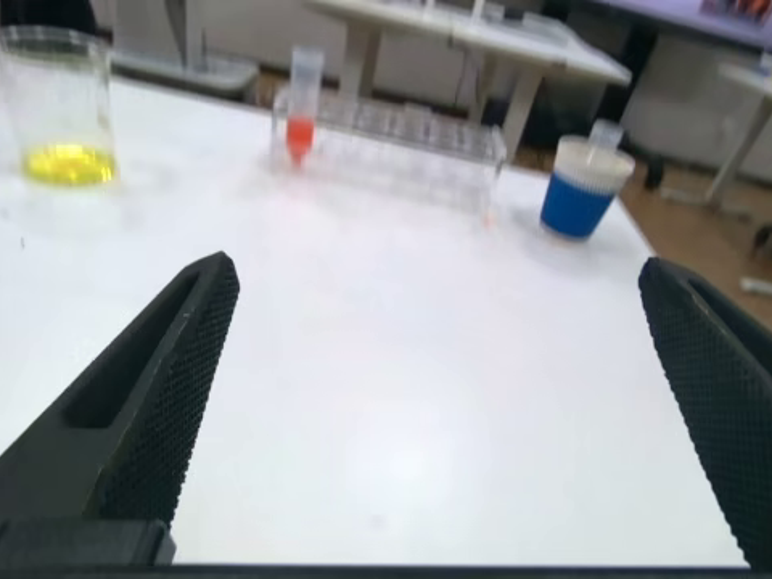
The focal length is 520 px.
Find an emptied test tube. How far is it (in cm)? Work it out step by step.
Location: (309, 57)
Opposite edges: (298, 164), (308, 49)
Size in the image = √((308 - 298)² + (164 - 49)²) = 115 px
True size ≈ 11.4 cm
Depth = focal length · true size / size in the image = 520 · 11.4 / 115 = 51.5 cm
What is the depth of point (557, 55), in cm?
168.5
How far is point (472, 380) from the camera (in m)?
0.360
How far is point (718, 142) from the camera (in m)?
3.409
